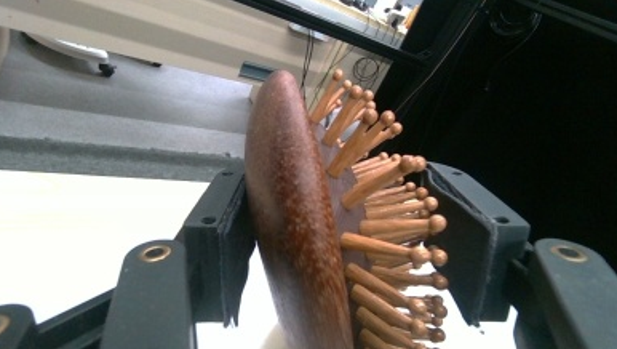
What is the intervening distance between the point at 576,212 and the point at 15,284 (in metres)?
1.301

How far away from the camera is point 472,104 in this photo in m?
1.370

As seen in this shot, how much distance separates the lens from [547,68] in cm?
113.8

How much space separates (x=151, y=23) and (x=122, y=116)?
0.471 m

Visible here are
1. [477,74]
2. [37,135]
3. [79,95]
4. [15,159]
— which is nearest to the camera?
[15,159]

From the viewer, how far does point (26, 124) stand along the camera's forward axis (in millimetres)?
1172

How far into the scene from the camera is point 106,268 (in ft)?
0.813

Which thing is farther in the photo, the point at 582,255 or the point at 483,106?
the point at 483,106

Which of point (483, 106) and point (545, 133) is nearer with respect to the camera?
point (545, 133)

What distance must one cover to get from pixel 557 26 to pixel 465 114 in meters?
0.401

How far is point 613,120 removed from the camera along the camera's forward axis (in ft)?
3.218

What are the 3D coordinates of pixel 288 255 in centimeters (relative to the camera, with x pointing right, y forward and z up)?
(-0.4, 6.9, -1.6)

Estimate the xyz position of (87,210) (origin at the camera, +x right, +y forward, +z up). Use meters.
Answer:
(-0.187, 0.288, -0.030)

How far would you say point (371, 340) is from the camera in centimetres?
8.1

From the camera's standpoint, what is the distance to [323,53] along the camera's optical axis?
1435mm

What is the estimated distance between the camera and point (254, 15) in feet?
4.026

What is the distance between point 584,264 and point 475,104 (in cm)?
145.4

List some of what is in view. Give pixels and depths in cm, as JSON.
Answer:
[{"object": "hairbrush", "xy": [294, 218], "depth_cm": 6.9}]
